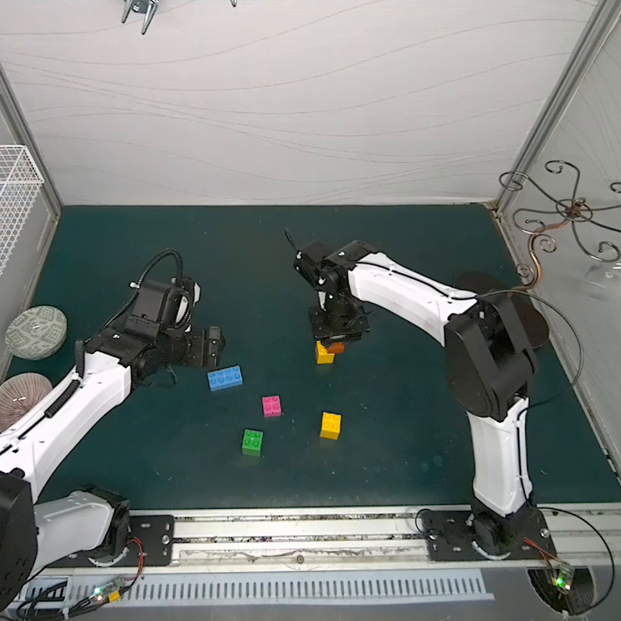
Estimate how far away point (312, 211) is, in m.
1.241
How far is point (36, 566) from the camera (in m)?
0.451
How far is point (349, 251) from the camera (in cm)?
71.6
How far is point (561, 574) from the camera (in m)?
0.730
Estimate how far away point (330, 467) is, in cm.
82.9
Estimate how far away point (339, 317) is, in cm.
79.4
